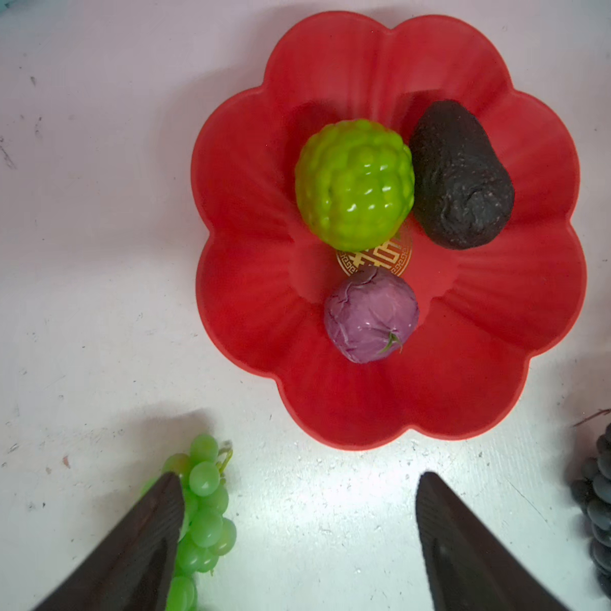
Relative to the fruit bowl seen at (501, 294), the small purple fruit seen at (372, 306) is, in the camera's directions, 10.5 cm left, 0.8 cm down and 4.6 cm back.
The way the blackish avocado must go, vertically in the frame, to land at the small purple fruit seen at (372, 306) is down.
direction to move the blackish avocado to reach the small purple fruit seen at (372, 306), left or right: left
